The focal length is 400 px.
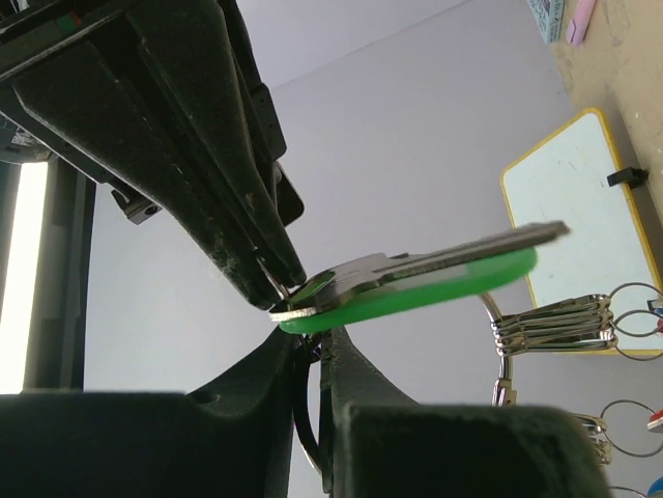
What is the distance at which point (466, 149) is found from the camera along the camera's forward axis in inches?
29.16

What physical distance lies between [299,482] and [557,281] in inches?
22.50

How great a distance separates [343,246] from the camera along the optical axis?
80.1cm

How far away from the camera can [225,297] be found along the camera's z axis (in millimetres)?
889

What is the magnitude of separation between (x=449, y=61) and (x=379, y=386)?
84.7 cm

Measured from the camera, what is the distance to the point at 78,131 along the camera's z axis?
9.0cm

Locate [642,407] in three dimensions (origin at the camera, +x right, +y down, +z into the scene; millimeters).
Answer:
(431, 217, 561)

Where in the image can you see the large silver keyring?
(497, 353)

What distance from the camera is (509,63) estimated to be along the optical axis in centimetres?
74.3

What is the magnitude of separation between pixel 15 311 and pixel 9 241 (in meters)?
0.252

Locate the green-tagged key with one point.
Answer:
[435, 278]

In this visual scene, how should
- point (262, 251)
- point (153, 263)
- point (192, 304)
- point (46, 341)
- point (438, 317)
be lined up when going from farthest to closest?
point (46, 341) → point (153, 263) → point (192, 304) → point (438, 317) → point (262, 251)

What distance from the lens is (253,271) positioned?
0.084 meters

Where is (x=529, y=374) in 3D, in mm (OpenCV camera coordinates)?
(303, 190, 626)

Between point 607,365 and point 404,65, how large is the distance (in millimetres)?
658

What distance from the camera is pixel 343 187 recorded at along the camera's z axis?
830 millimetres

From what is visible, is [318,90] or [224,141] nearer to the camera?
[224,141]

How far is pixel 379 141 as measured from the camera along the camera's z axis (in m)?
0.818
